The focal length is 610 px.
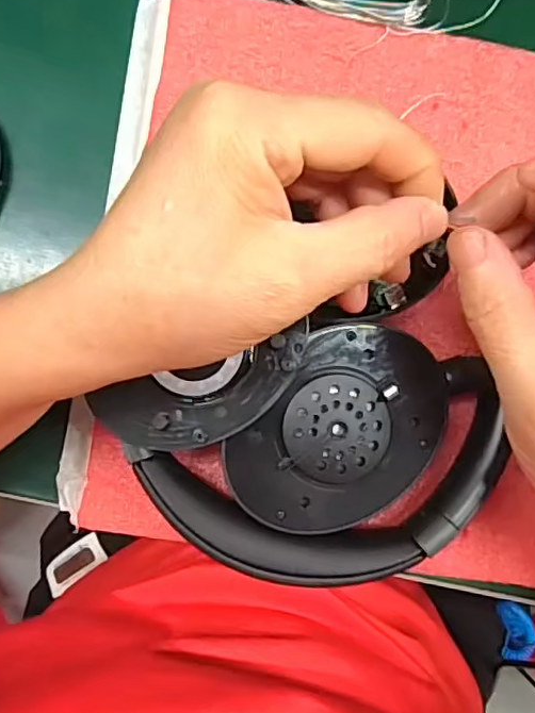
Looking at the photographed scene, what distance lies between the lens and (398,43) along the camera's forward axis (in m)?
0.27

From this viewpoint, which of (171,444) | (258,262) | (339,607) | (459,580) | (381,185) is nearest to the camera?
(258,262)

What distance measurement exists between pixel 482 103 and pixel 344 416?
0.15m

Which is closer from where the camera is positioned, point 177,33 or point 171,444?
point 171,444

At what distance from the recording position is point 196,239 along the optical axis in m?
0.15

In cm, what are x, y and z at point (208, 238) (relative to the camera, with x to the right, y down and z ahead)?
(-1.5, -3.0, 15.4)

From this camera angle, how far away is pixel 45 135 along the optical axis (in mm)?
269

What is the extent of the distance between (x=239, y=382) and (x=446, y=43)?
0.577 ft

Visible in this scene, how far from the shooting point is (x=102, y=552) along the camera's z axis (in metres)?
0.46

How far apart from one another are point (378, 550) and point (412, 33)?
0.718 feet

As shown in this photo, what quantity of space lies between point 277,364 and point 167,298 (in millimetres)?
77

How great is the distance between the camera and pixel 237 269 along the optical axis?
0.16 meters

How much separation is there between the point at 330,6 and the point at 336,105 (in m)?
0.14

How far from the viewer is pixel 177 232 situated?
0.507 ft

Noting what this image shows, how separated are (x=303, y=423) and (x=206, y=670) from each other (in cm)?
12.5

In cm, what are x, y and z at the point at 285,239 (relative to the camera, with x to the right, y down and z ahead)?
(0.5, -3.1, 16.1)

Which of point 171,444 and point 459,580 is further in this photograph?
point 459,580

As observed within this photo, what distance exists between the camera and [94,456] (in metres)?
0.25

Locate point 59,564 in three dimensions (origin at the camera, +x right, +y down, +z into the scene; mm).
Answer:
(-163, 163, 473)

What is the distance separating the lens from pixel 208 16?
262 mm

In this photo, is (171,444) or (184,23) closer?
(171,444)

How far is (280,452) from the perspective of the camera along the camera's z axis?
9.01 inches

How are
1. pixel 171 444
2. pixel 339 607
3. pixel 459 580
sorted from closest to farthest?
pixel 171 444, pixel 459 580, pixel 339 607
